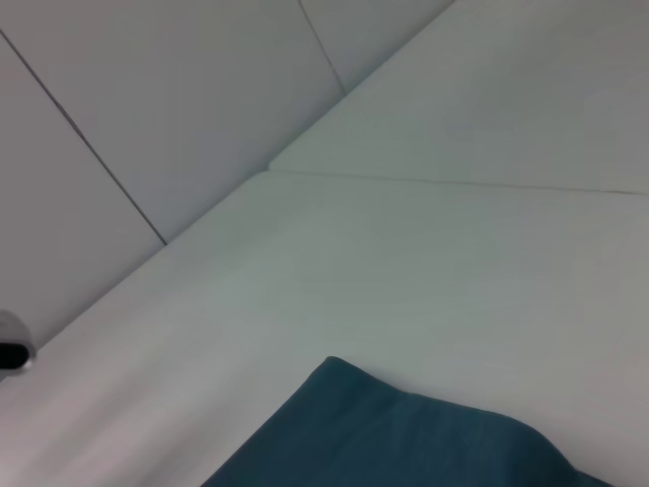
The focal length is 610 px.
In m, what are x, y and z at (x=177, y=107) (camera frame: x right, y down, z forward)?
(-0.214, -0.196, 0.868)

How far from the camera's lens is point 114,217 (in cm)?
84.4

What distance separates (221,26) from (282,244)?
38.1cm

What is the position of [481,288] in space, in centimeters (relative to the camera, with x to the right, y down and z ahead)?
(11.2, 3.1, 45.9)

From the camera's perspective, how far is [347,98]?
3.251 feet

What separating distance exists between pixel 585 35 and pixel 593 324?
478mm

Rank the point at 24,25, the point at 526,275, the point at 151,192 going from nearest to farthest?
the point at 526,275 < the point at 24,25 < the point at 151,192

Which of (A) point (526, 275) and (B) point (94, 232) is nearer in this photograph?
(A) point (526, 275)

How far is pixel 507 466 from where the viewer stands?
329mm

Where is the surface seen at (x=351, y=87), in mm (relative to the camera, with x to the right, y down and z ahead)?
(35, -267, 1035)

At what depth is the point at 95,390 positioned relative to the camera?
2.092 ft

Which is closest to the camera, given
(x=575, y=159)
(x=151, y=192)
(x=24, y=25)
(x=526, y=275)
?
(x=526, y=275)

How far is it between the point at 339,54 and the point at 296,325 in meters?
0.608

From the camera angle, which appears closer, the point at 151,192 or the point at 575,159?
the point at 575,159

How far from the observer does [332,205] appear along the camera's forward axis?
0.705m

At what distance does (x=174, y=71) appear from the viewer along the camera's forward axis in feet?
2.813

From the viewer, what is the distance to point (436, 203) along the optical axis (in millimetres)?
588

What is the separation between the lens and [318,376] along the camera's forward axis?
46.3cm

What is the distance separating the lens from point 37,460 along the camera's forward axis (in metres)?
0.586

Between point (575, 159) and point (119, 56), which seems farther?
point (119, 56)

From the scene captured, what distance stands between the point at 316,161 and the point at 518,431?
0.556 meters

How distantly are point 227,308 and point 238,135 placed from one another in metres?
0.378

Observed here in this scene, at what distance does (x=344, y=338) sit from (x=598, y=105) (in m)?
0.334
